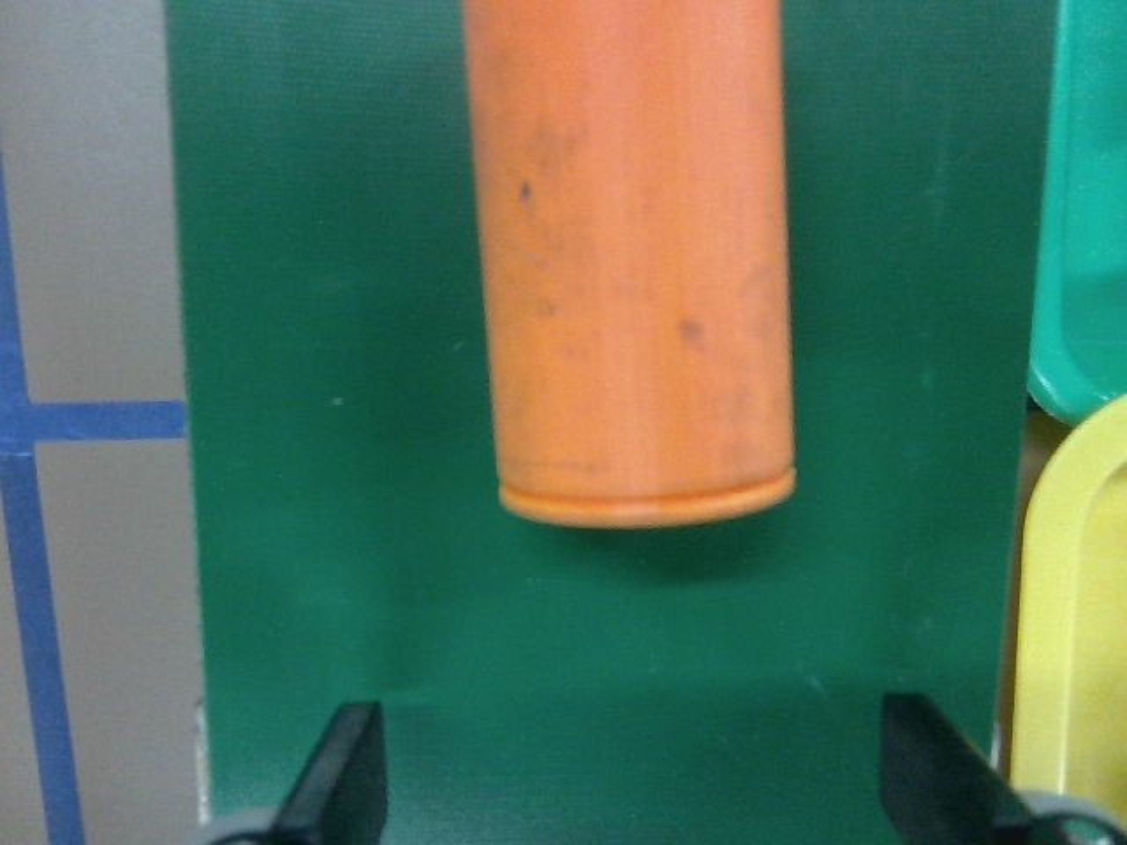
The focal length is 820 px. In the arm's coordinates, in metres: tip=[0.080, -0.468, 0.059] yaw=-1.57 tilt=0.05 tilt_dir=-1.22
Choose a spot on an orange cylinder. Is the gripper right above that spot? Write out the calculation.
Orange cylinder: at (627, 115)
Going straight down, the gripper lands at: (627, 717)
Error right in the image ~ -0.003 m
Error up in the image ~ 0.103 m
Image right, in the arm's axes = (cos(yaw), sin(yaw)) = (cos(-1.57), sin(-1.57)) = (0.001, -1.000)
Image up, in the arm's axes = (-sin(yaw), cos(yaw)) = (1.000, 0.001)
Move = error right * image right + error up * image up = -0.003 * (0.001, -1.000) + 0.103 * (1.000, 0.001) = (0.103, 0.003) m
Target = tip + move = (0.080, -0.468) + (0.103, 0.003) = (0.183, -0.465) m
Length of the move = sqrt(0.103**2 + 0.003**2) = 0.103 m
Lined up (within 0.02 m)? 0.103 >= 0.02, so no
